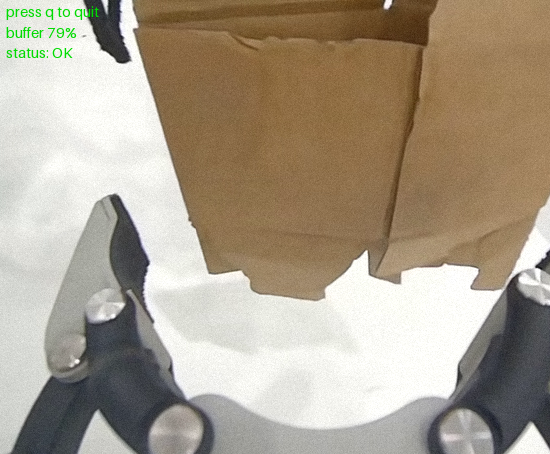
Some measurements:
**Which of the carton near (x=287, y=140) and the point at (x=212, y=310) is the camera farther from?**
the point at (x=212, y=310)

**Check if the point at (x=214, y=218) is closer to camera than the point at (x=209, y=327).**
yes

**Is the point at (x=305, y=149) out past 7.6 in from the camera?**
no

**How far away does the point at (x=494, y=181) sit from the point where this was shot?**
around 5.5 in

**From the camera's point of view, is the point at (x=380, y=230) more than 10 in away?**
no

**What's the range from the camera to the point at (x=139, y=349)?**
around 3.2 in

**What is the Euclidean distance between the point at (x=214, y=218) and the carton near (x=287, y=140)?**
around 2.0 in

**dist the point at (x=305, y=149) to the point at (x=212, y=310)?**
around 9.8 in

